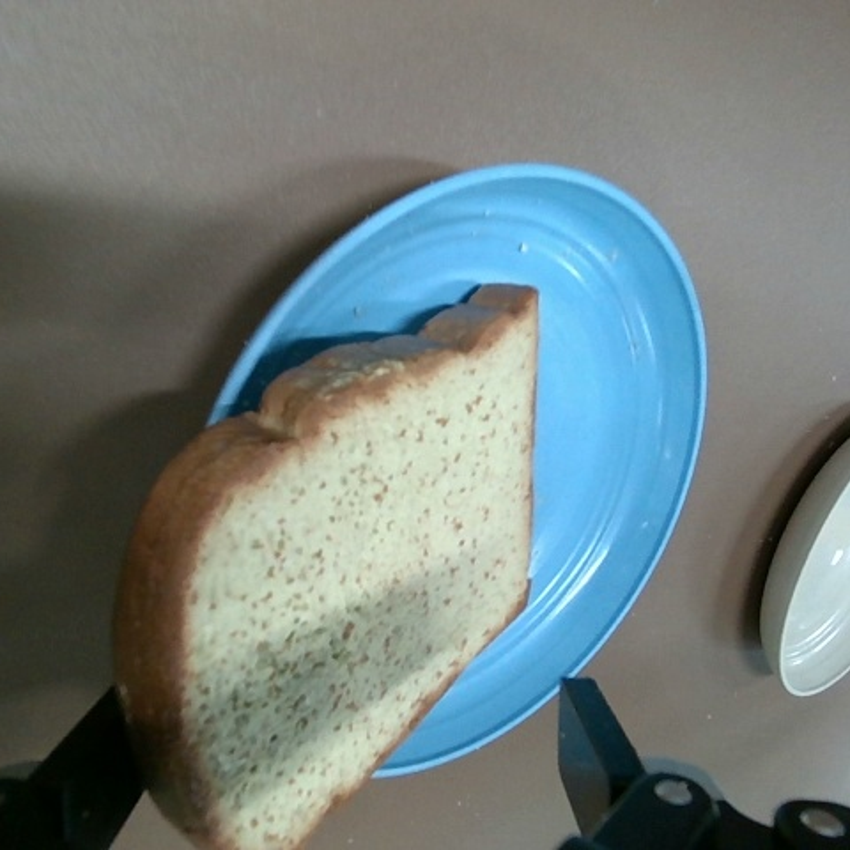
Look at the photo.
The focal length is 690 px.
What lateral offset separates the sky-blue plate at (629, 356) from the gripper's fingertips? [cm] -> Around 9.2 centimetres right.
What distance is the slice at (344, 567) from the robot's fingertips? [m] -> 0.037 metres.
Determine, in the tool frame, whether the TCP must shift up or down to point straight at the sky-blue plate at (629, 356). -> Move up.
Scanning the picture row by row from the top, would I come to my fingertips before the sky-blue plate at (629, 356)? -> No.
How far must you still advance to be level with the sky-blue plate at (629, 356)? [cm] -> 9.2 centimetres or so.
